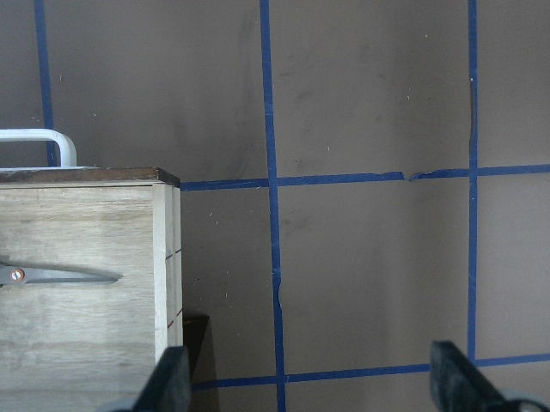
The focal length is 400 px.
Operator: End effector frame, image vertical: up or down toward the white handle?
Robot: Up
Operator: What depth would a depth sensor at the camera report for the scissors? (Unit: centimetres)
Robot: Around 32.7 centimeters
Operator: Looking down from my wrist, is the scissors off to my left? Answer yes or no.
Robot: Yes
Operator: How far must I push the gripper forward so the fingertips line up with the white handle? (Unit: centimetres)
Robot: Around 15.0 centimeters
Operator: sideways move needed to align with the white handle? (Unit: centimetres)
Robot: 21.7 centimeters left
